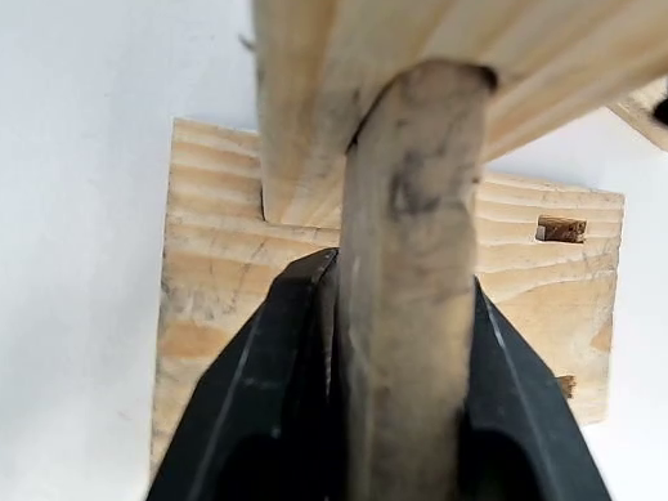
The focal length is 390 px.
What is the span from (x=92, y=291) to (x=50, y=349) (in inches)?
0.93

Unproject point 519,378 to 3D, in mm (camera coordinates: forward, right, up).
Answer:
(59, 29, -20)

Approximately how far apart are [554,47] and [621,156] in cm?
20.8

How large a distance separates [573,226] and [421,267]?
0.166 metres

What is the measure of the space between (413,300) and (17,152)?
0.484ft

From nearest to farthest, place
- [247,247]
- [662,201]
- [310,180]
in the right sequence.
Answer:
[310,180] → [247,247] → [662,201]

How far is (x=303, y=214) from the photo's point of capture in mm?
120

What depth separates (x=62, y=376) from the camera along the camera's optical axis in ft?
0.469

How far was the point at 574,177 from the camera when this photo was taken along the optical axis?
192mm

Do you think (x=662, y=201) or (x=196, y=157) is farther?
(x=662, y=201)

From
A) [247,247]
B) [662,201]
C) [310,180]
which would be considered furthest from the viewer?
[662,201]

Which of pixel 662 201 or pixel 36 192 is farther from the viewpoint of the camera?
pixel 662 201

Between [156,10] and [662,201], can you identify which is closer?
[156,10]

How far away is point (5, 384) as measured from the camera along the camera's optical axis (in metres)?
0.139

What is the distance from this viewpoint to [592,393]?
0.184m

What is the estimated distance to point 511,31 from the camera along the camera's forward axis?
0.142 feet

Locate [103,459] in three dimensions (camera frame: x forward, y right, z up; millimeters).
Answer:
(147, -82, -75)

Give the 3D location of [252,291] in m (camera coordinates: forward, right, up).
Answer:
(0.136, -0.027, -0.014)

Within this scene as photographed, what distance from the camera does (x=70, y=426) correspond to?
0.145 metres

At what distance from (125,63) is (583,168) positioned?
0.690 feet

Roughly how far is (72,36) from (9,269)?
8.1 centimetres

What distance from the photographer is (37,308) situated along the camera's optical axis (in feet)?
0.460

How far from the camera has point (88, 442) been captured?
0.146 meters
